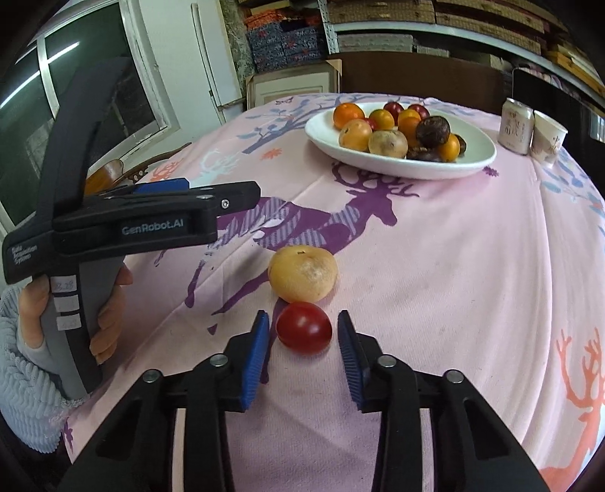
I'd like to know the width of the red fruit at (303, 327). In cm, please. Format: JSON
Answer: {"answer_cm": 3.0}
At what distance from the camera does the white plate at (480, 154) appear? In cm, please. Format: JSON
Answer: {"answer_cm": 20.8}
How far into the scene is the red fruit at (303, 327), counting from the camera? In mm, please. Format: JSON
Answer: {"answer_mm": 113}
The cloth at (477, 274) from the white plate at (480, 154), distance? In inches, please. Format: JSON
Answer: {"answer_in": 7.3}
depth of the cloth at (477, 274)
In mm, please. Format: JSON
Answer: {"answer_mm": 134}
